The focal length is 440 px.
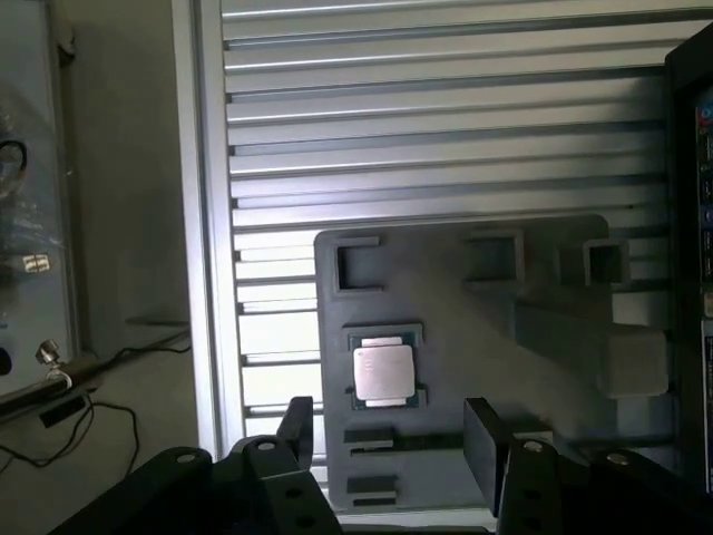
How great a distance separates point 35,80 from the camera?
1.037 m

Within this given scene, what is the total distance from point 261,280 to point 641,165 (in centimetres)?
29.4

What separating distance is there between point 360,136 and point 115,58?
3.753 feet

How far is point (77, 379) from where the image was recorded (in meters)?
0.411

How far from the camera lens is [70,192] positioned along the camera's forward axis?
1135 mm

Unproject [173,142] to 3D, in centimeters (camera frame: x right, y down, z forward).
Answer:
(-47.7, -34.1, 114.0)

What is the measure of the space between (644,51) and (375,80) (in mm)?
197

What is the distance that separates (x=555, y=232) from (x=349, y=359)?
0.174 meters

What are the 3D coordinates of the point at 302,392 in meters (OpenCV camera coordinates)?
(-0.040, 0.090, 0.328)

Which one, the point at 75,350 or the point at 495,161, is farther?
the point at 75,350

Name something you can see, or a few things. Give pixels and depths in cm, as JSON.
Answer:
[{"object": "grey tray", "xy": [447, 291], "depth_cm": 31.7}]

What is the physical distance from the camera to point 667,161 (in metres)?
0.316

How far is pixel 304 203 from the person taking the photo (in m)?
0.327

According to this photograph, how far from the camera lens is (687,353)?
1.012 feet

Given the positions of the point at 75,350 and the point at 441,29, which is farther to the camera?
the point at 75,350

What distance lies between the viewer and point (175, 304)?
3.746 feet

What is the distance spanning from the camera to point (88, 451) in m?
1.175

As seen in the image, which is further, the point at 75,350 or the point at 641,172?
the point at 75,350
